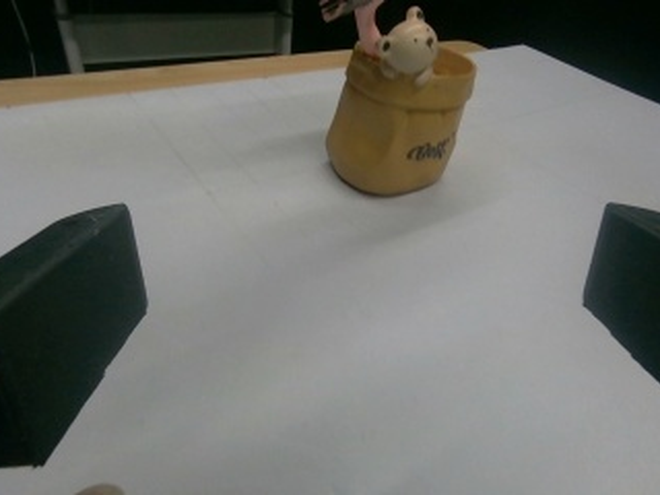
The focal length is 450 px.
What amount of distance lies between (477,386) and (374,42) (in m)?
0.182

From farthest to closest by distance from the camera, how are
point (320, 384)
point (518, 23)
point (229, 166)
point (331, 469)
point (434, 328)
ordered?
point (518, 23) → point (229, 166) → point (434, 328) → point (320, 384) → point (331, 469)

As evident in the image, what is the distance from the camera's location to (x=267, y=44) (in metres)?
1.753

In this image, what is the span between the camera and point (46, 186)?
0.253m

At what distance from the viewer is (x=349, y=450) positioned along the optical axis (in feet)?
0.524

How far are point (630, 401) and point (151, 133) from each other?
318 millimetres

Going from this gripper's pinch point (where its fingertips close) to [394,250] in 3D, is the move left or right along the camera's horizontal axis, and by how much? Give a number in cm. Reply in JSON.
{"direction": "right", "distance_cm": 2.8}

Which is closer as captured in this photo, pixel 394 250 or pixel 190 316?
pixel 190 316

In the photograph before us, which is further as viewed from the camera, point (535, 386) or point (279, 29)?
point (279, 29)

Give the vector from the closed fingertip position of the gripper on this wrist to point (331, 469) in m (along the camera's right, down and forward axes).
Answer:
(-0.007, 0.081, 0.047)

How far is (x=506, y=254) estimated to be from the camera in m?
0.258

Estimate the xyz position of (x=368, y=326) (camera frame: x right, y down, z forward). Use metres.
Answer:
(0.018, 0.036, 0.204)

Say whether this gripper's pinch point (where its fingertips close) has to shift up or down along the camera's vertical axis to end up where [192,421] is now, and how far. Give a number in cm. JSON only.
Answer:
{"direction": "down", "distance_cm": 6.7}

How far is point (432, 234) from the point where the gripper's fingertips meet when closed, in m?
0.166

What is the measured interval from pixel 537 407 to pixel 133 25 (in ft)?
5.555

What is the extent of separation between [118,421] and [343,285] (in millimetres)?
112

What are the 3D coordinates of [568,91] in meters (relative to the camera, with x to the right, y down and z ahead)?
(0.269, -0.176, 0.494)

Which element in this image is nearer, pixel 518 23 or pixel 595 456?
pixel 595 456

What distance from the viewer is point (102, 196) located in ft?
0.826

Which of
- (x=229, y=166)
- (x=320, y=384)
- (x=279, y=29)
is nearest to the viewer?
(x=320, y=384)

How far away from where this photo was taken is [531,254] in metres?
0.261

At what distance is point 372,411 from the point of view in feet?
0.565

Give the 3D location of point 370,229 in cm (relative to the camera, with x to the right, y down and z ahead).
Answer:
(2.4, -1.0, 25.9)

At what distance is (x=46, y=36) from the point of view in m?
1.370

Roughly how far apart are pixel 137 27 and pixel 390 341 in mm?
1644

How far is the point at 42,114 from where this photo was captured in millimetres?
314

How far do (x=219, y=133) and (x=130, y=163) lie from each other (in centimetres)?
7.0
